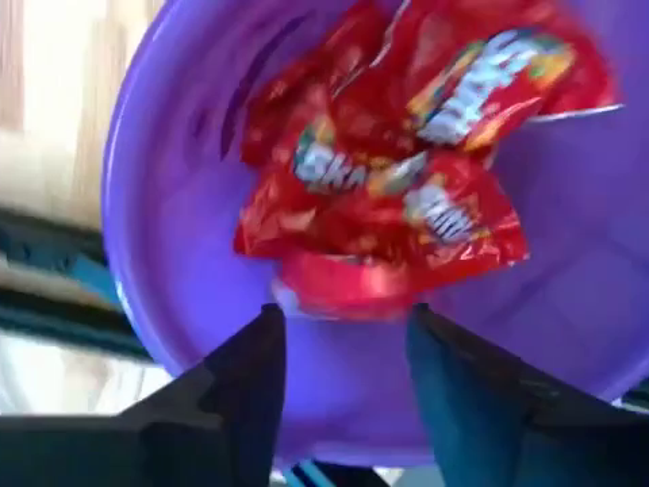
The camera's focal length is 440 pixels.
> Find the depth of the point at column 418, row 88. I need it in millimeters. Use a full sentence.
The distance between the lens and the point at column 418, row 88 is 143mm.
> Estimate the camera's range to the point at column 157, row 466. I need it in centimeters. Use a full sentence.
Seen from the camera, the point at column 157, row 466 lies at a depth of 3.6cm.
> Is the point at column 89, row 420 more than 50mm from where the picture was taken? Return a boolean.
false
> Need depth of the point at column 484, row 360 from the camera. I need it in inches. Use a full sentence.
The point at column 484, row 360 is at a depth of 3.0in.
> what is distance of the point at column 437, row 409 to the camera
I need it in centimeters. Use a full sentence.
The z-distance from the camera to the point at column 437, row 409 is 8.7cm.
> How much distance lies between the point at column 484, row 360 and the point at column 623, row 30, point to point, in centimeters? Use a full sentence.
A string stretched from the point at column 484, row 360 to the point at column 623, row 30 would measure 10.3cm.
